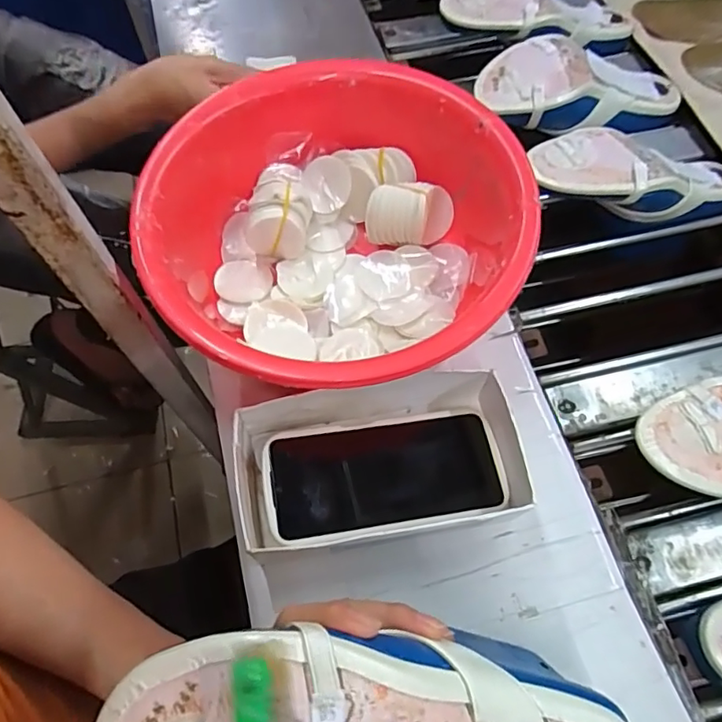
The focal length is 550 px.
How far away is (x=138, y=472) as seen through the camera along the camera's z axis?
3.987 ft

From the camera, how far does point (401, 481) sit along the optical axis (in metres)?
0.38

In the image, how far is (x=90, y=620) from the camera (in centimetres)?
29.8

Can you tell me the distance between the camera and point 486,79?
57.5cm

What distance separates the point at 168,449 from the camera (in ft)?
4.11

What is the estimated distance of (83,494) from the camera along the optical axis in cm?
118.2

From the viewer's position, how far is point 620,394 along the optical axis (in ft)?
1.56

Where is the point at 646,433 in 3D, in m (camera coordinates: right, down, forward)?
(0.207, 0.053, 0.399)

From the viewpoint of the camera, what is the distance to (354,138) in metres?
0.49

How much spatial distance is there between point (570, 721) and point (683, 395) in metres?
0.25

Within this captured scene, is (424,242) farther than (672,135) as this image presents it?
No

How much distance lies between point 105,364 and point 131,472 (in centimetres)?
36.7

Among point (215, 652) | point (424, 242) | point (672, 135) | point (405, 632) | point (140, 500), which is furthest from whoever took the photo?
point (140, 500)

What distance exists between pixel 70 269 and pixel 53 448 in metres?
1.08

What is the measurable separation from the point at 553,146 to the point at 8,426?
1.30m

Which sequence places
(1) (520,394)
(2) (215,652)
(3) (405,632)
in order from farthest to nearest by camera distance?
(1) (520,394) → (3) (405,632) → (2) (215,652)

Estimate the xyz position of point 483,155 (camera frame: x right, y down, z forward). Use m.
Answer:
(0.097, -0.163, 0.443)

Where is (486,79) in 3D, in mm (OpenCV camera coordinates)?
(128, -287, 575)

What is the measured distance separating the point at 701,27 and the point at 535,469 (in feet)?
2.15

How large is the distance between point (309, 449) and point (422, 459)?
0.264 ft

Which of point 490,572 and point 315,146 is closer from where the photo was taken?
point 490,572

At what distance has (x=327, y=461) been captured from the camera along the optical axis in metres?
0.38

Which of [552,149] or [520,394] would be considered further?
[552,149]
